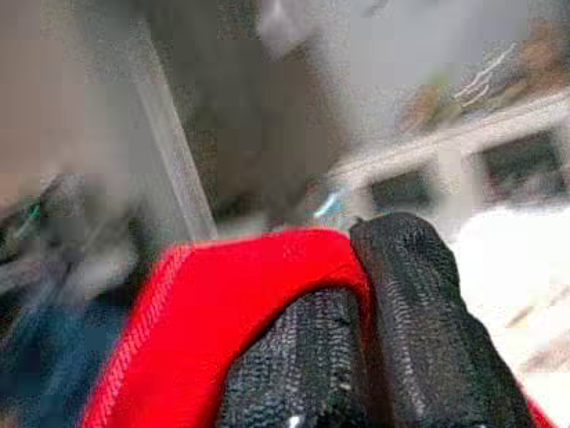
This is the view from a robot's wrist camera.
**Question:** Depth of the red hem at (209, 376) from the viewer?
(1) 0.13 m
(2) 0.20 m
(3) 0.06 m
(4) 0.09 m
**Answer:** 3

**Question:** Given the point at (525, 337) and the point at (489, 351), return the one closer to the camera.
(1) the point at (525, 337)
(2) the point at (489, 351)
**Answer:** 2

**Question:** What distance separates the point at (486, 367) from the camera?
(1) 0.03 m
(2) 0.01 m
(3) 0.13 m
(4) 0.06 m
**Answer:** 4

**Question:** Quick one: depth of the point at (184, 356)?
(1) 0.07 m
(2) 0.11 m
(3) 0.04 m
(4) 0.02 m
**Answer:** 1

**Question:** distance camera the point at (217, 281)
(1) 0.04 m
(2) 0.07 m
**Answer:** 2

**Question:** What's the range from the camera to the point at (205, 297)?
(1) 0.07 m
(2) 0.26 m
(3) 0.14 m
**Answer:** 1

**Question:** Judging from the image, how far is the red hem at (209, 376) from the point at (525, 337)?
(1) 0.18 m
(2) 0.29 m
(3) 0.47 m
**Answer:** 3

